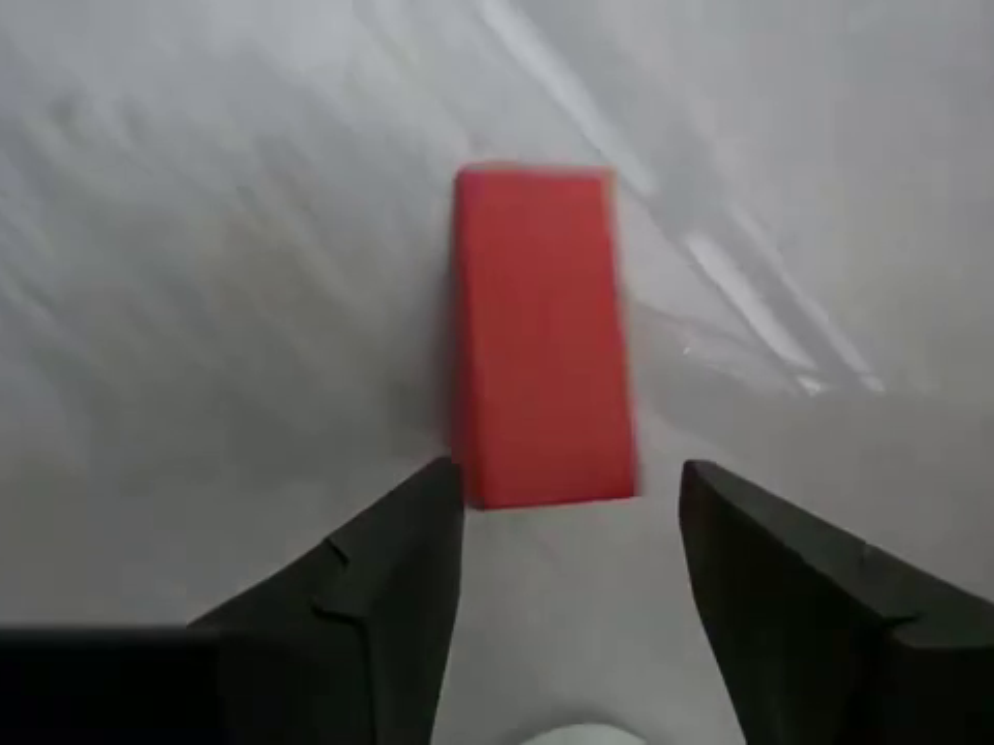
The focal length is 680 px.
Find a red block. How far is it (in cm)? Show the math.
Location: (543, 406)
Edges: (544, 168), (544, 503)
Apparent size = 503 - 168 = 335 px
Physical size: about 5.5 cm
Distance = focal length * physical size / apparent size = 680 * 5.5 / 335 = 11.2 cm
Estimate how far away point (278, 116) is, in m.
0.112
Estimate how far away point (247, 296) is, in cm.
11.7
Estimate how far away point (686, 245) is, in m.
0.135
